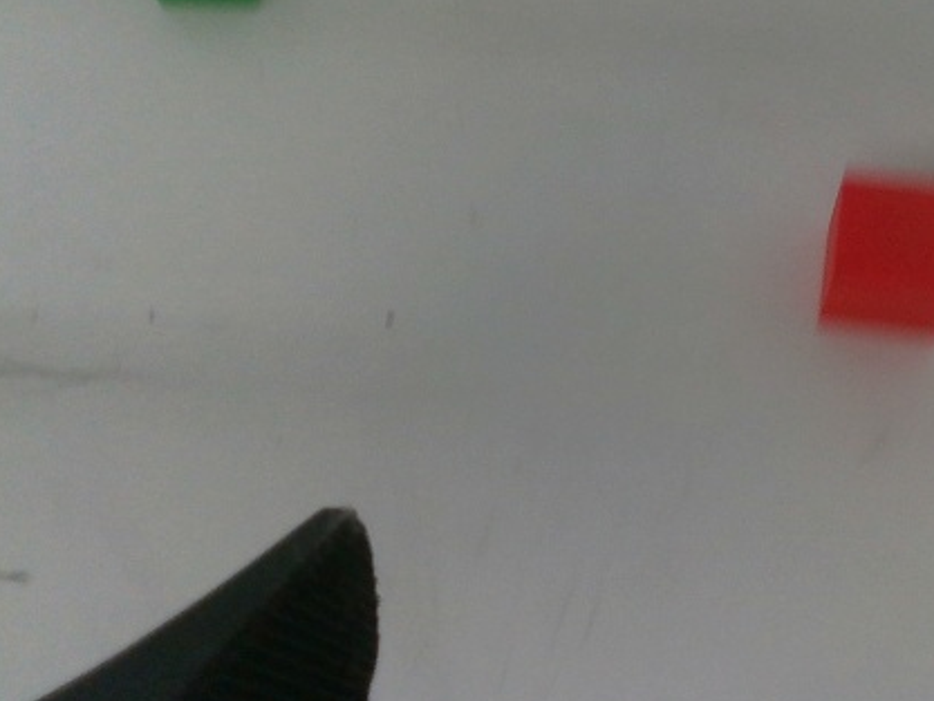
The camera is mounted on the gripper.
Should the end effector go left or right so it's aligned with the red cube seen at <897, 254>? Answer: Right
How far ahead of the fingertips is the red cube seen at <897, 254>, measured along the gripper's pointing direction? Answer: 26.4 centimeters
